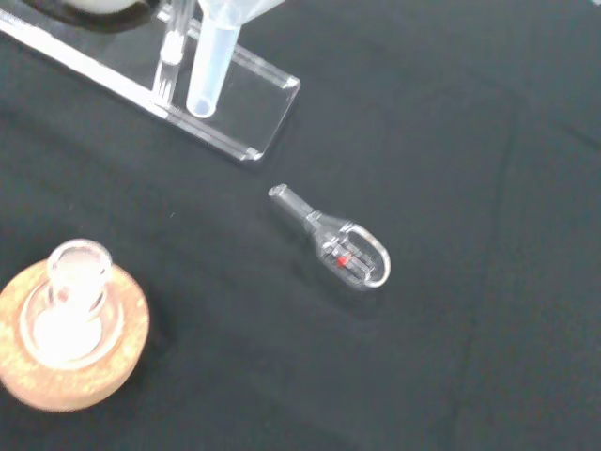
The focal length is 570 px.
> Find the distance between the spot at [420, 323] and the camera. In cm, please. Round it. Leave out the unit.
43
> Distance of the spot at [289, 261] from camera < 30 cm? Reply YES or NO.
NO
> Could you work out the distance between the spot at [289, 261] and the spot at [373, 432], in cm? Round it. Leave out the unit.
13
